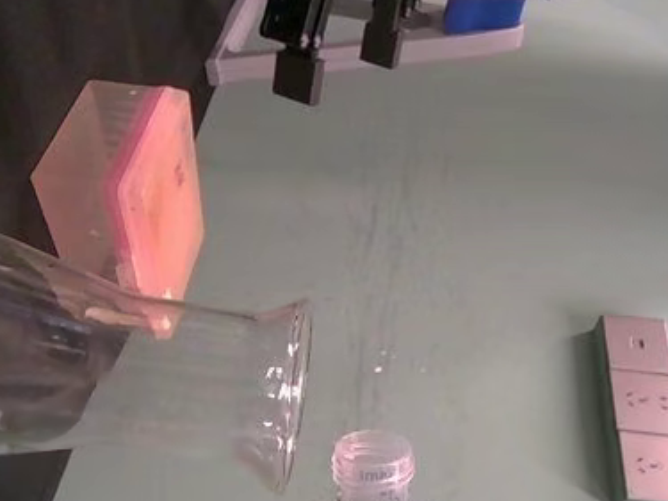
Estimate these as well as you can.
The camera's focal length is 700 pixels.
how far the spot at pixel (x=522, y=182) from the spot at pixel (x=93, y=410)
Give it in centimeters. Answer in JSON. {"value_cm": 101.9}
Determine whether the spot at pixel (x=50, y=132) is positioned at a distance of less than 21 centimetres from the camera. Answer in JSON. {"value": false}
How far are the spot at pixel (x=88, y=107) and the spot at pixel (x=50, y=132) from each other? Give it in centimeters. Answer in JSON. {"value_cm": 2.8}
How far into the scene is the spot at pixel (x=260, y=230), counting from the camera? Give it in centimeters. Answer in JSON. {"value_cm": 100.6}
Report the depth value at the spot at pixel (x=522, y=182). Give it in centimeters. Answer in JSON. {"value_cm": 109.7}
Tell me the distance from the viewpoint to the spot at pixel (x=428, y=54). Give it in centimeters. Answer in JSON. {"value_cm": 62.1}
